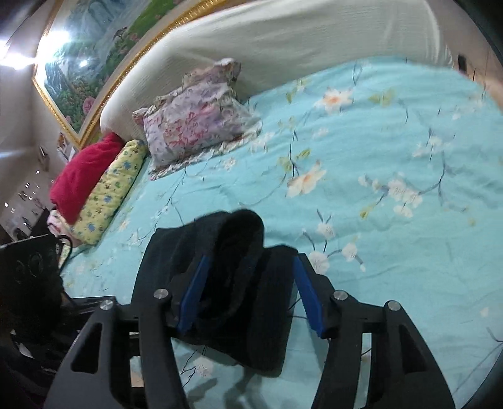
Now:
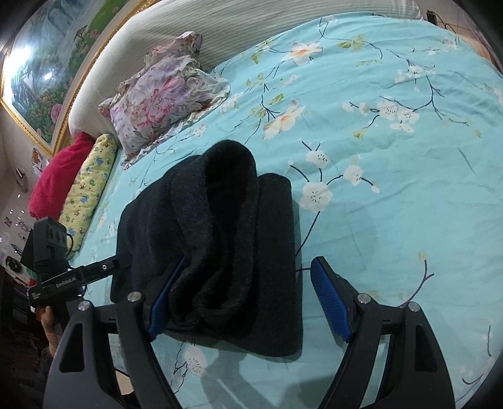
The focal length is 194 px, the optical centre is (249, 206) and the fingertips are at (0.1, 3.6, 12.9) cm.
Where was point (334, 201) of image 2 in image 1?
[330, 271]
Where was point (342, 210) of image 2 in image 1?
[334, 280]
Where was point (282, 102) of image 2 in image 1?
[308, 158]
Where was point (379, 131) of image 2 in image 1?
[382, 212]
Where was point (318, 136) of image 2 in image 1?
[331, 207]
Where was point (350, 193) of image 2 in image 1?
[343, 267]
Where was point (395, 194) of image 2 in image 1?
[377, 274]
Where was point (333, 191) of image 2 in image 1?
[331, 263]
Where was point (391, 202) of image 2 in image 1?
[372, 280]
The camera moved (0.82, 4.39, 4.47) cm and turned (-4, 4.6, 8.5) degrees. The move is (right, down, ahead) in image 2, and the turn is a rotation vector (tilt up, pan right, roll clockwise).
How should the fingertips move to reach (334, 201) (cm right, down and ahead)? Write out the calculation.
Match in image 1: (330, 271)
Lens distortion: too large to triangulate
Estimated depth ~ 13.6 cm
Right of the camera ~ 6.4 cm
Down from the camera ~ -0.4 cm
From the fingertips = (right, down, depth) - fingertips = (6.4, -0.4, 13.6) - (0.1, 3.6, 12.9) = (6.3, -4.0, 0.7) cm
Between the fingers? no
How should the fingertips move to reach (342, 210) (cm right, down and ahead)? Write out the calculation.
Match in image 1: (334, 280)
Lens distortion: too large to triangulate
Estimated depth ~ 12.9 cm
Right of the camera ~ 6.8 cm
Down from the camera ~ 0.3 cm
From the fingertips = (right, down, depth) - fingertips = (6.8, 0.3, 12.9) - (0.1, 3.6, 12.9) = (6.7, -3.3, 0.0) cm
Between the fingers? no
